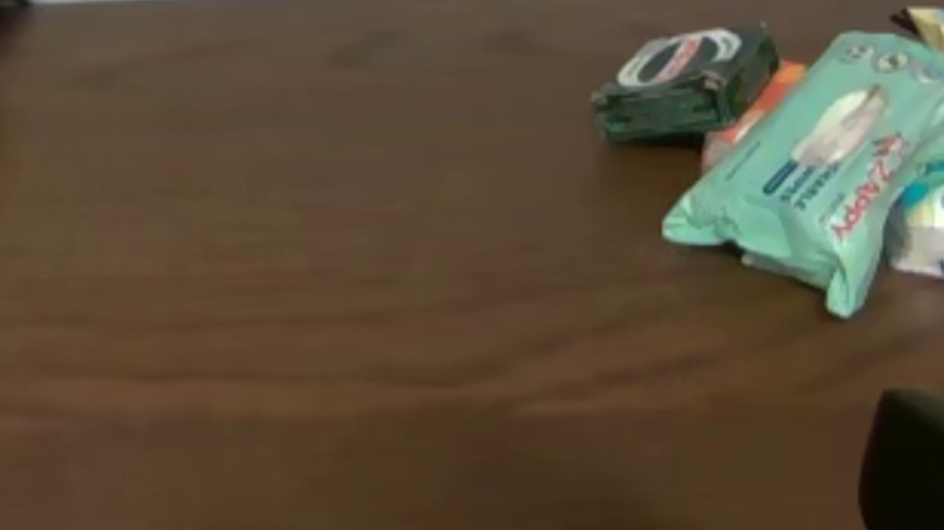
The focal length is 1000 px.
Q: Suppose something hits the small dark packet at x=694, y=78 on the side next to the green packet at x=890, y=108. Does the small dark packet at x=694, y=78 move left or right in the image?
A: Left.
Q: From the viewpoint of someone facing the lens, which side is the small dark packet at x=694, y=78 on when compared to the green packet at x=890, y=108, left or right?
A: Right.
